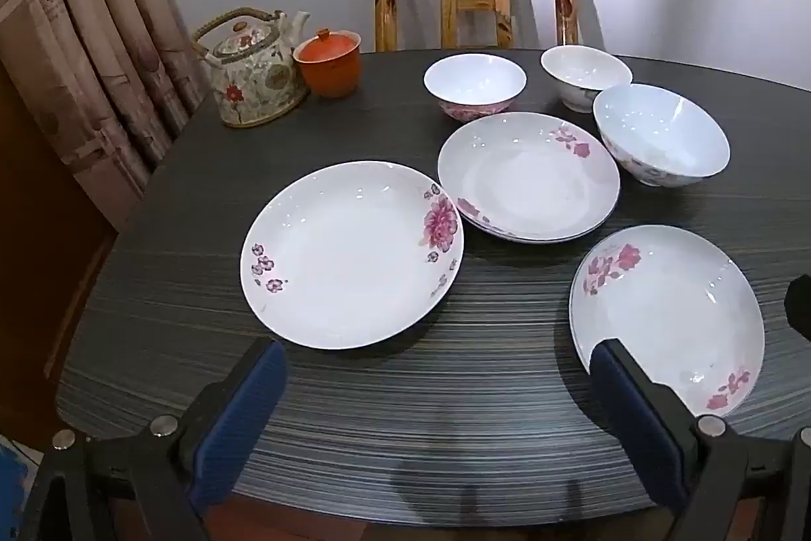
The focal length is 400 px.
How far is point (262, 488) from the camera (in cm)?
21.7
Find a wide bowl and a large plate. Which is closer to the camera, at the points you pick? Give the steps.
Wide bowl: pixel (470, 85), depth ≈ 46.2 cm
Large plate: pixel (353, 252), depth ≈ 34.0 cm
Compare the depths: 34.0 < 46.2
Answer: large plate
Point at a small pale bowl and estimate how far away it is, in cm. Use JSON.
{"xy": [580, 71], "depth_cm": 46.1}
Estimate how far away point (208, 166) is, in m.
0.438
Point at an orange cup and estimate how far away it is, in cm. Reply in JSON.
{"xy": [328, 59], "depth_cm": 44.1}
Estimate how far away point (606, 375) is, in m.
0.094
